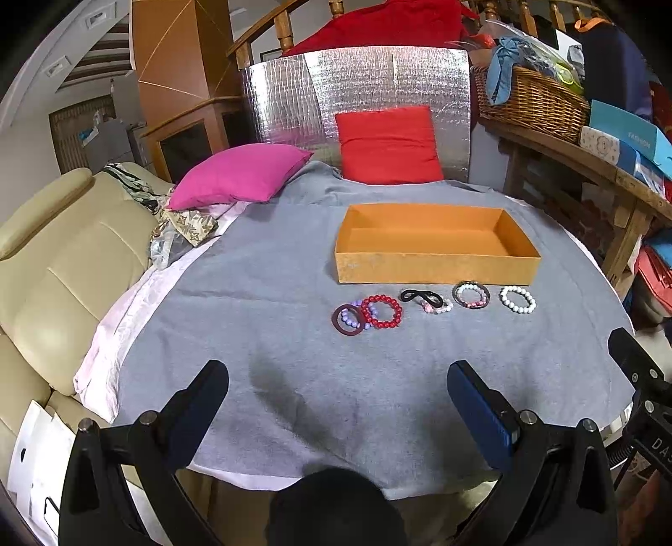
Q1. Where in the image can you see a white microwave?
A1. Can't see any white microwave

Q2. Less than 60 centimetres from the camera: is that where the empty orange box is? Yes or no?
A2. Yes

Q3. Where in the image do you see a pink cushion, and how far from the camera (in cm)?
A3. [239, 177], 60.8 centimetres

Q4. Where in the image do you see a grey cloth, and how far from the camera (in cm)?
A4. [252, 319], 40.9 centimetres

